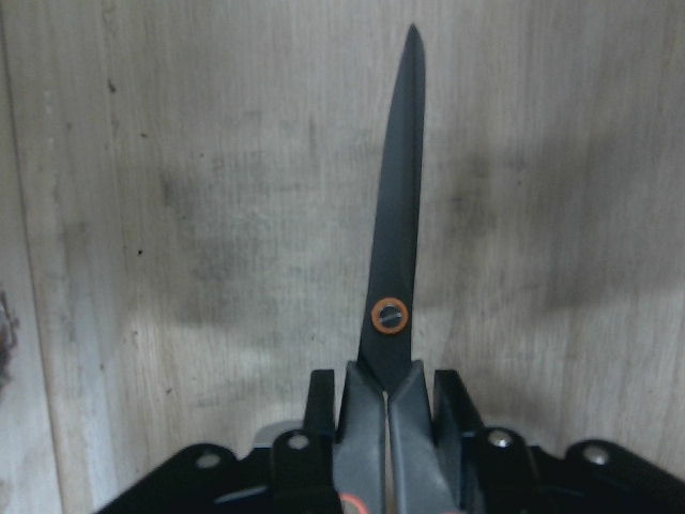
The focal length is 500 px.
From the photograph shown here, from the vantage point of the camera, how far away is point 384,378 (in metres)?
0.146

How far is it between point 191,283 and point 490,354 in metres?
0.110

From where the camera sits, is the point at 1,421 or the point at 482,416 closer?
the point at 1,421

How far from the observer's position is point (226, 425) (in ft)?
0.613

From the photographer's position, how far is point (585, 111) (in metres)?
0.163

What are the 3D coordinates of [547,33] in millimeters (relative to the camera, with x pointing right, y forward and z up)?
(62, 158, 71)

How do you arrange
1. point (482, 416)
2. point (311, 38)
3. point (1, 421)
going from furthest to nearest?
point (482, 416) → point (311, 38) → point (1, 421)

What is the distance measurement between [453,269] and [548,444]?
0.080m

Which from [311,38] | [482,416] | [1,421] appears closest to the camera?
[1,421]

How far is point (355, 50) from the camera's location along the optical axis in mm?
159

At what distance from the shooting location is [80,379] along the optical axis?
0.477 feet

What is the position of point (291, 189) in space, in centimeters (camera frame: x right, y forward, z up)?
(-2.0, 16.9, 2.3)

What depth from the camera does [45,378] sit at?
0.134 metres

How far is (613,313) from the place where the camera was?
17.9cm

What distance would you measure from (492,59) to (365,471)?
130 mm

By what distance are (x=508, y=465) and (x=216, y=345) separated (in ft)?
0.373

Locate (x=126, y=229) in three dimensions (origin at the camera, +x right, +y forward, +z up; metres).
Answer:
(-0.076, 0.169, 0.009)

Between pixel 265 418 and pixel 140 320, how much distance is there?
0.058 meters

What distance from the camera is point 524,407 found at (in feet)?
0.611

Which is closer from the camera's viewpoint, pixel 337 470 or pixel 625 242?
pixel 337 470

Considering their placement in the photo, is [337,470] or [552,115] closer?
[337,470]

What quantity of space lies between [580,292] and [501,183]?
49 mm

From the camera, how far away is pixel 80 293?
14.3cm
